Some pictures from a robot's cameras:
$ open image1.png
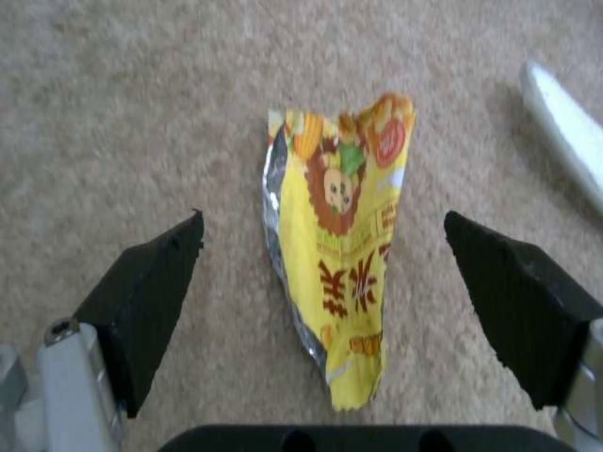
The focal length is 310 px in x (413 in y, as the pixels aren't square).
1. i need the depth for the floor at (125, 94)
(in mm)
187 millimeters
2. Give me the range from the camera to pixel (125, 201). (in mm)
168 millimeters
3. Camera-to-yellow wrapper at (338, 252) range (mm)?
157 millimeters
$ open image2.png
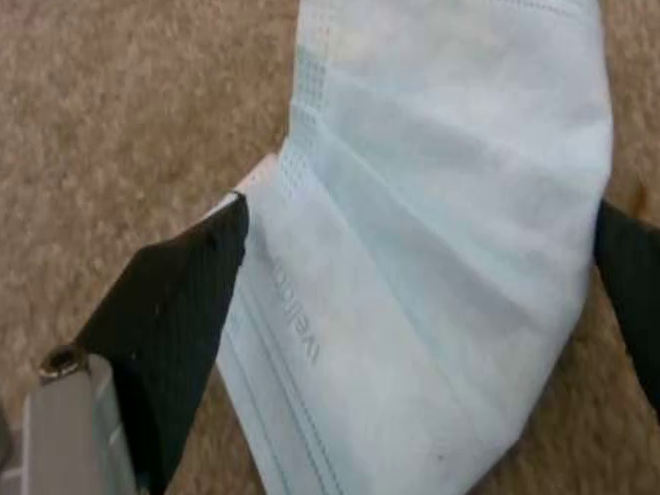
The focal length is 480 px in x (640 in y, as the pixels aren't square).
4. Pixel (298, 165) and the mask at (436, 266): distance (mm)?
52 millimeters
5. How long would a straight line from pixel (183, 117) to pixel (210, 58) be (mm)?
22 millimeters
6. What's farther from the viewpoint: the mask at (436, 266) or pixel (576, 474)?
the mask at (436, 266)
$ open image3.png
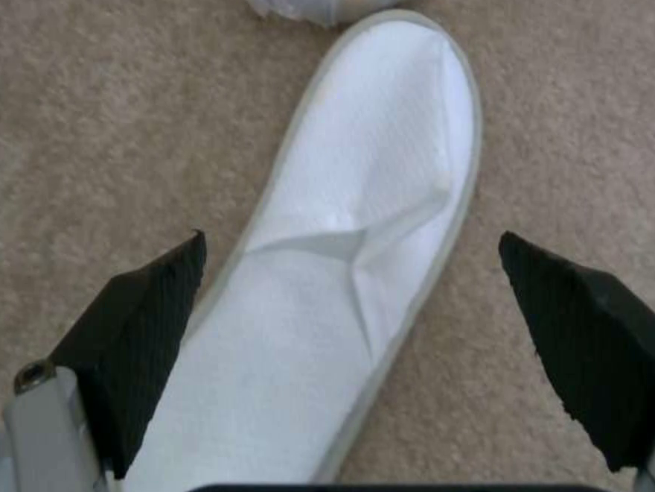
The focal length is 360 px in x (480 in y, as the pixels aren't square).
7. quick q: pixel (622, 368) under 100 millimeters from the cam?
yes
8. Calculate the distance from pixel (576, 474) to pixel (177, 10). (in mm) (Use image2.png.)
192 millimeters
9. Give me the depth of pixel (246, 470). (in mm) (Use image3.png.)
146 millimeters
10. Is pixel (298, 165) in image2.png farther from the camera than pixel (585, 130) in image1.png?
no
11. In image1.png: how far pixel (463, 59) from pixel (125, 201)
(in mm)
274 millimeters
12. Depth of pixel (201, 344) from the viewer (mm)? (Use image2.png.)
106 millimeters
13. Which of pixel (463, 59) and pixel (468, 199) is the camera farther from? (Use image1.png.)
pixel (463, 59)
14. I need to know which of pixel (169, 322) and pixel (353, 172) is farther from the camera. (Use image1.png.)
pixel (353, 172)
